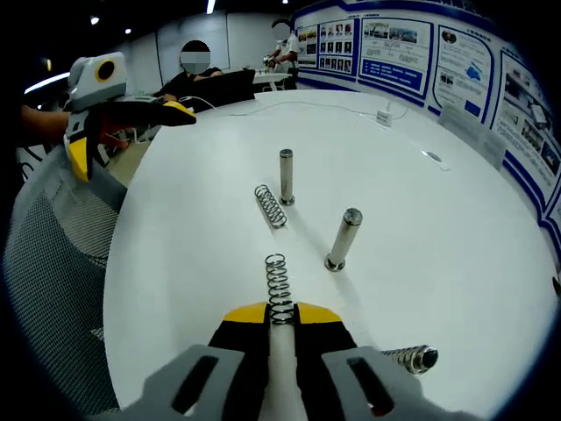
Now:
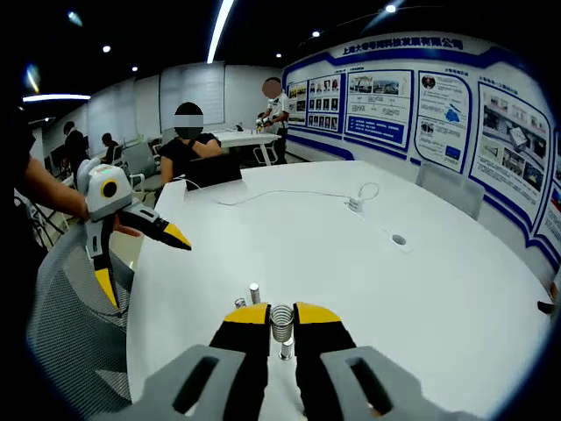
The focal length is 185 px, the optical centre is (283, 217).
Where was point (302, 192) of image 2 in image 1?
[324, 106]
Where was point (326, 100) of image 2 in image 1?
[339, 43]
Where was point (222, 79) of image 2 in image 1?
[224, 27]
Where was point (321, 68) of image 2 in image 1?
[332, 13]
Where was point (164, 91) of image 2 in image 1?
[162, 46]
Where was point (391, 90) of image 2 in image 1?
[409, 38]
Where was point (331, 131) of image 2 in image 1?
[344, 73]
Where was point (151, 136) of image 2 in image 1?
[152, 90]
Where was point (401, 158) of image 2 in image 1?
[418, 105]
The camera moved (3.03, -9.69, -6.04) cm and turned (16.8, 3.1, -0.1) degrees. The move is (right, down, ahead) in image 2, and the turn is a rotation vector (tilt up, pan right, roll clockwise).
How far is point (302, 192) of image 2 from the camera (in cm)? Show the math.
Same point in image 1: (324, 106)
Lens distortion: too large to triangulate
Depth ~ 62.1 cm
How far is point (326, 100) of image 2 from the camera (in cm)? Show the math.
Same point in image 1: (339, 43)
Lens distortion: too large to triangulate
Depth ~ 278.5 cm
